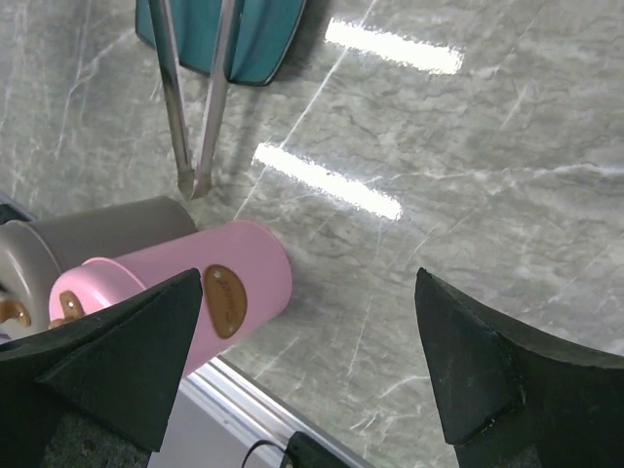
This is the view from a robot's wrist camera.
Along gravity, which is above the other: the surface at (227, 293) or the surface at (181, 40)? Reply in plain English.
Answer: Of the surface at (227, 293) and the surface at (181, 40), the surface at (227, 293) is higher.
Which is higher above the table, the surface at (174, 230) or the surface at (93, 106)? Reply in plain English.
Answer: The one that's higher is the surface at (174, 230).
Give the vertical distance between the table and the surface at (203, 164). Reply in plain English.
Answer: The surface at (203, 164) is 3.4 centimetres above the table.
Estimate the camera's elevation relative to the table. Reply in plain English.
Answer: The camera is 28.1 centimetres above the table.
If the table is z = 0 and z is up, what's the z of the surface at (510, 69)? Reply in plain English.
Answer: Relative to the table, the height of the surface at (510, 69) is 0.0 centimetres.
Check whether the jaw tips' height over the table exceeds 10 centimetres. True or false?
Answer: true
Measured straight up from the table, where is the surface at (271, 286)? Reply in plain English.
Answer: Measured up from the table, the surface at (271, 286) is at 3.2 centimetres.
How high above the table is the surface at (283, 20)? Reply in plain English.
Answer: Measured up from the table, the surface at (283, 20) is at 2.1 centimetres.
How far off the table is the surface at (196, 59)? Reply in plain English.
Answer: Relative to the table, the height of the surface at (196, 59) is 1.9 centimetres.
